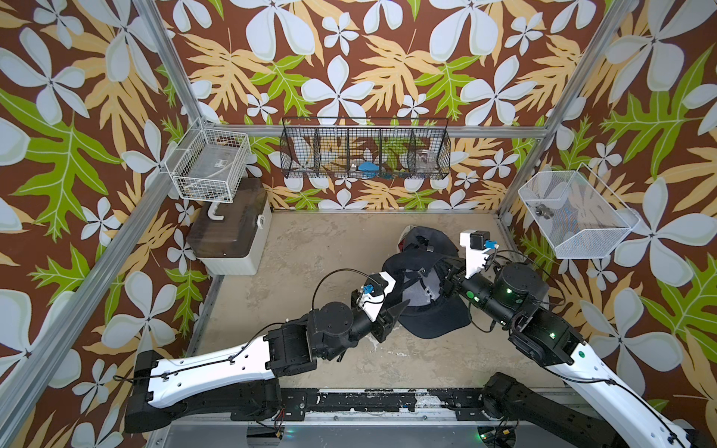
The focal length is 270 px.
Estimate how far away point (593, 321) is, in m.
0.785
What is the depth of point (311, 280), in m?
1.009
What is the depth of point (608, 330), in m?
0.730
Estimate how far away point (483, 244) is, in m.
0.509
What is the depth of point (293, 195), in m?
1.205
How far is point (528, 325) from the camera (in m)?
0.478
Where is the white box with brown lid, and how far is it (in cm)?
(226, 238), 93.6 cm
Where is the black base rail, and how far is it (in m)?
(467, 403), 0.759 m
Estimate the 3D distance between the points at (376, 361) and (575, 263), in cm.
69.0
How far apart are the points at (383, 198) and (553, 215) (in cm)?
62.7
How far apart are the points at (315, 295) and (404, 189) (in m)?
0.853
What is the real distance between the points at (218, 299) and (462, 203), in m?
1.081
